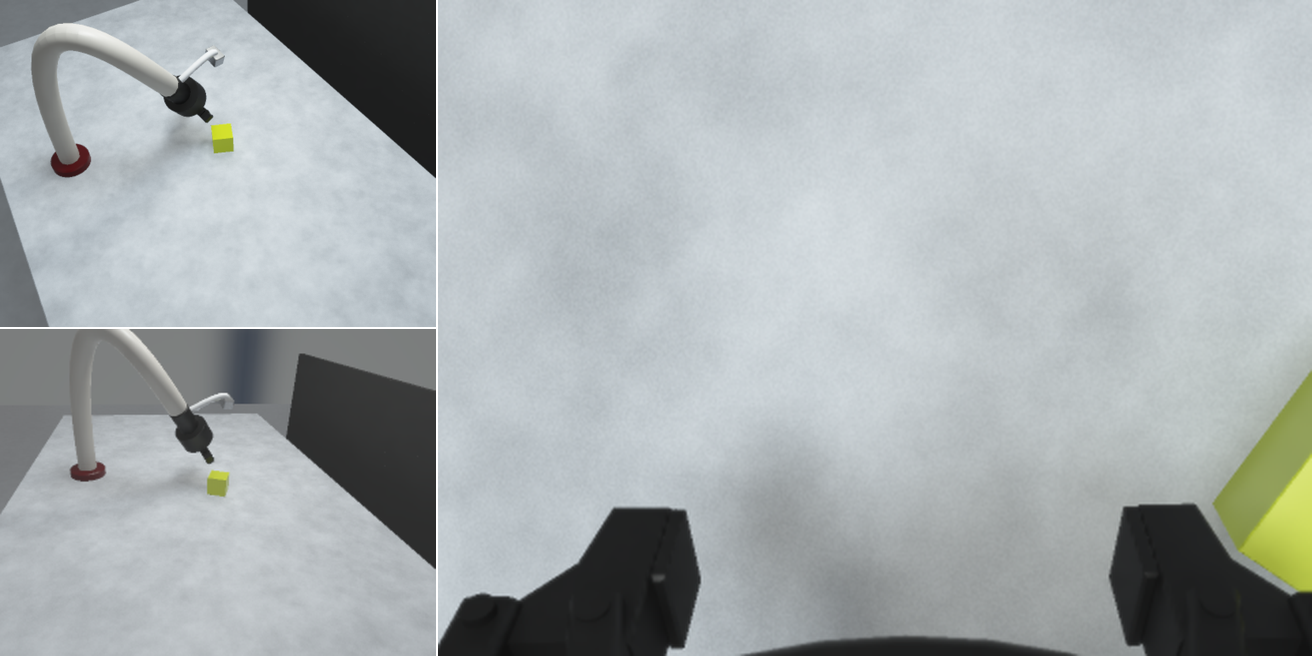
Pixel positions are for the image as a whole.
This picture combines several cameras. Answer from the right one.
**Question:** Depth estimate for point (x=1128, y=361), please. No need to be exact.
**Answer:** 19 centimeters.

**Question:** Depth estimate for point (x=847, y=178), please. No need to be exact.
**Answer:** 21 centimeters.

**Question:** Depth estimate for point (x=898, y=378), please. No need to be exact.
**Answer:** 21 centimeters.

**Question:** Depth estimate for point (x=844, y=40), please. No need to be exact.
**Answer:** 22 centimeters.

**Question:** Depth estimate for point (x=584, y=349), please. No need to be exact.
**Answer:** 24 centimeters.

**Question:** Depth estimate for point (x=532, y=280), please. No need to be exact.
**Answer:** 24 centimeters.

